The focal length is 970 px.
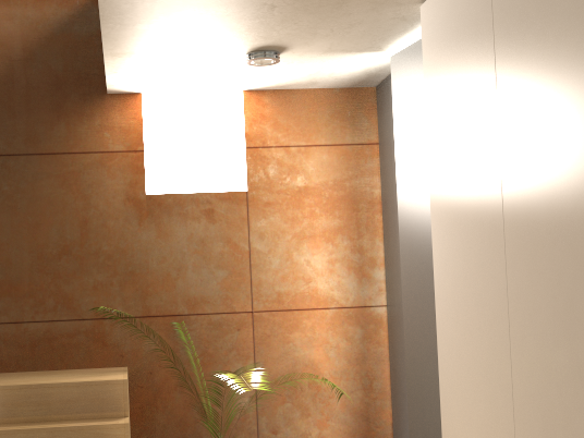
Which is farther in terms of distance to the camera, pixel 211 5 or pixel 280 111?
pixel 280 111

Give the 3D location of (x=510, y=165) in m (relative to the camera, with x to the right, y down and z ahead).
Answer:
(0.74, -0.18, 3.37)

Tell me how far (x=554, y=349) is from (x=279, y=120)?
305cm

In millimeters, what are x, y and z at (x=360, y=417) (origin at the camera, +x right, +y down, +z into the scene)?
(403, 1179, 5718)

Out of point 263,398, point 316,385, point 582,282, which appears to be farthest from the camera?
point 316,385

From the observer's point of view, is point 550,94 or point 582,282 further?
point 550,94

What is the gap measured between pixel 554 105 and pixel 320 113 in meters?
2.89

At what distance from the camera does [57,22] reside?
5633 millimetres

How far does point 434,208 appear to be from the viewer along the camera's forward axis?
4180 millimetres

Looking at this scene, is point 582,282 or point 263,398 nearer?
point 582,282

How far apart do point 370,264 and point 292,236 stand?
0.50m

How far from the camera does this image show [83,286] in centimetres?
552

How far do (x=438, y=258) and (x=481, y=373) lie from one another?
62 cm

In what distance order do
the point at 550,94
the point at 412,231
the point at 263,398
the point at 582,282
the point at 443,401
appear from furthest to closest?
the point at 263,398 → the point at 412,231 → the point at 443,401 → the point at 550,94 → the point at 582,282

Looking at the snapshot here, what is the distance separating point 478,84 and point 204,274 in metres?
2.46

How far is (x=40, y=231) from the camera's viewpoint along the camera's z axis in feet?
18.1

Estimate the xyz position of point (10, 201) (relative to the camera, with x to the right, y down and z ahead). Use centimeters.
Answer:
(-163, -11, 549)

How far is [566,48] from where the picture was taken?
2950 millimetres

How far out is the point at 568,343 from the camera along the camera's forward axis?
9.72 feet

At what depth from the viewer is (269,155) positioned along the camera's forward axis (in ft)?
18.9

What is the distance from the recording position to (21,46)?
559cm

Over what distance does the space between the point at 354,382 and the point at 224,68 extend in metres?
1.99

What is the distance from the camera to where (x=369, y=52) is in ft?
16.7
